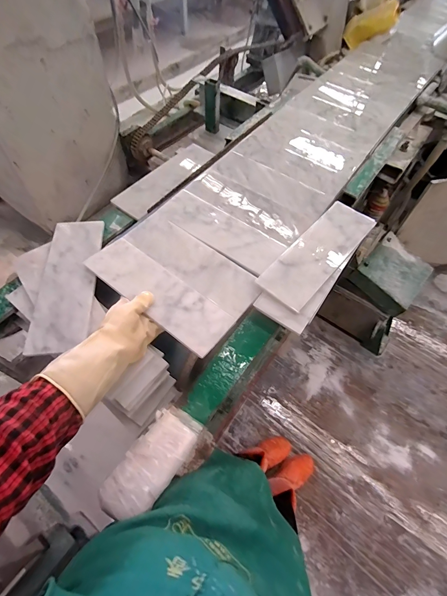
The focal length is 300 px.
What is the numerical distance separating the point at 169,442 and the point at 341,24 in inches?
62.43

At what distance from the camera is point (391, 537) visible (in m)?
0.992

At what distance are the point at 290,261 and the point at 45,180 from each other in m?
1.279

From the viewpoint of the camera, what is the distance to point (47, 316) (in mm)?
527

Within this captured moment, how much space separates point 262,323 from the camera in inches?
22.52

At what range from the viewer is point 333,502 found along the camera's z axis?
103.7cm

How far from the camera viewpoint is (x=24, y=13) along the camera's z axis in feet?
3.178

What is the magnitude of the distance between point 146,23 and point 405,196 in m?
1.834

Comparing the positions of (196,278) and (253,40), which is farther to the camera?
(253,40)

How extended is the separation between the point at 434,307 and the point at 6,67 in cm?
198.7

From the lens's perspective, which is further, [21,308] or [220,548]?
[21,308]

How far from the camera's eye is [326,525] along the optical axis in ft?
3.300

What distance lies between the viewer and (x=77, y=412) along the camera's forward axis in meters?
0.379

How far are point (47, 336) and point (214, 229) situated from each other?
0.388 metres

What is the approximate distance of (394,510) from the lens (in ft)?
3.377

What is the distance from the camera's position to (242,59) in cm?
223.7

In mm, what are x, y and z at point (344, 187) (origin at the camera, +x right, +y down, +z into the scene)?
(296, -272, 745)

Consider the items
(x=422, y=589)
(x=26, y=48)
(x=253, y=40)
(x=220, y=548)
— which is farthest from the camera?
(x=253, y=40)

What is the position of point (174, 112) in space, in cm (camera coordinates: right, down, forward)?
(-31.7, -119.4, 194.6)

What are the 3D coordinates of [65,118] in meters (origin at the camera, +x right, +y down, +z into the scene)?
(-0.661, -0.753, 1.261)

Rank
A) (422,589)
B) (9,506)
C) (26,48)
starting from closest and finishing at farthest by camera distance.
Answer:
(9,506), (422,589), (26,48)

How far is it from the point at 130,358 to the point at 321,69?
4.254 ft

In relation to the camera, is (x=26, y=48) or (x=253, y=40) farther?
(x=253, y=40)
